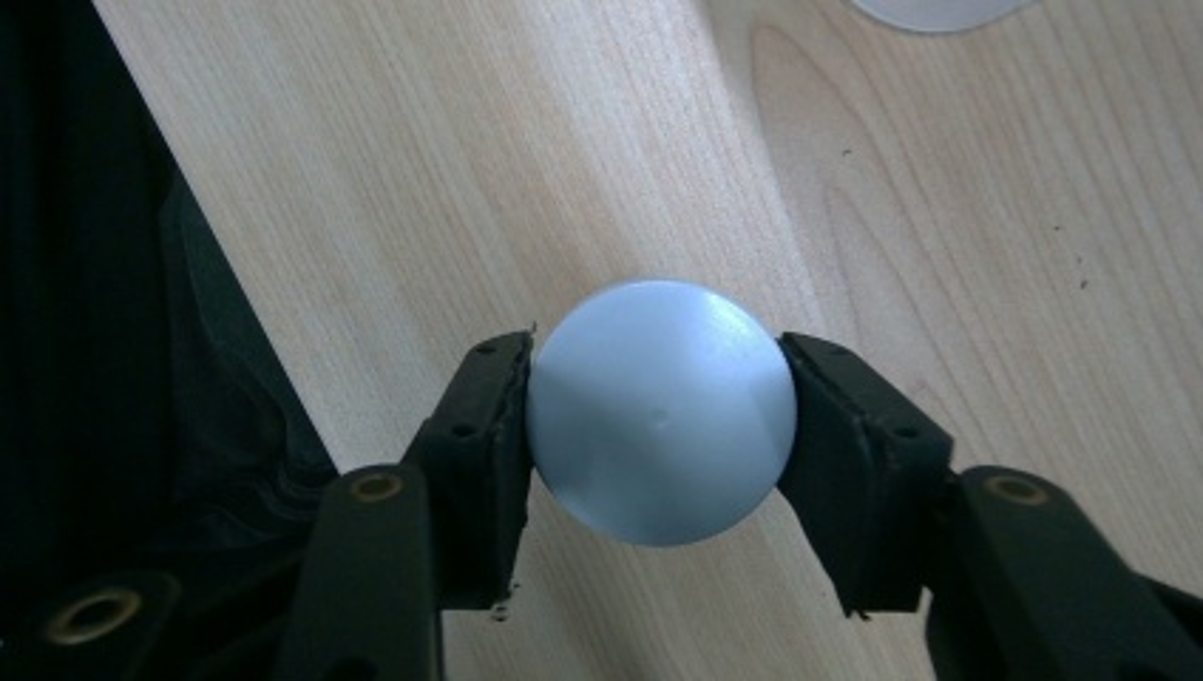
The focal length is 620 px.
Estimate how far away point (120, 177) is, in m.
0.223
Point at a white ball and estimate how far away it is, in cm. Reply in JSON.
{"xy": [662, 404], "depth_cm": 8.3}
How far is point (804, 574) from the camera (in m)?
0.148
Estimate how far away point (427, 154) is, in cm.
14.1
